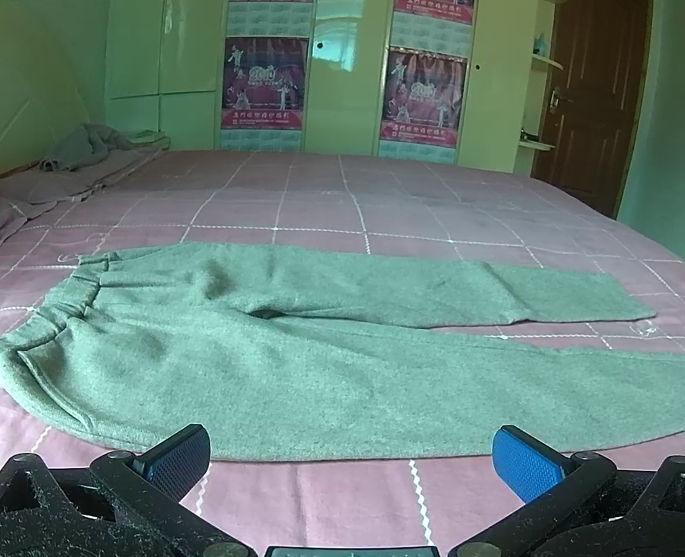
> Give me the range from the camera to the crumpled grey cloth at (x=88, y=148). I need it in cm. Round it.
The depth is 118 centimetres.
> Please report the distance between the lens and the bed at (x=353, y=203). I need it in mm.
It's 962 millimetres away.
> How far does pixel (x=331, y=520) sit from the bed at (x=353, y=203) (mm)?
They're about 766 millimetres apart.
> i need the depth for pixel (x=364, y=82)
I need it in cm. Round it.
Looks like 201 centimetres.
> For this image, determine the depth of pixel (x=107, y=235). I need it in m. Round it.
Looks like 0.70 metres.
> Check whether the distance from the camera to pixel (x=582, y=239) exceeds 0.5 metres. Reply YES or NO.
YES
